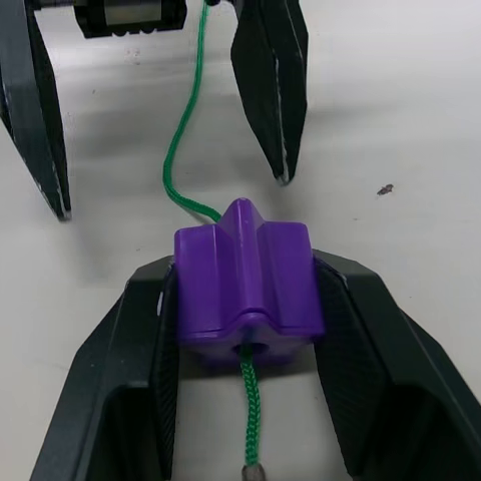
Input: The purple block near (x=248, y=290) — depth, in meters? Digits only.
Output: 0.073
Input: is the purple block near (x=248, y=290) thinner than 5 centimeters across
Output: Yes.
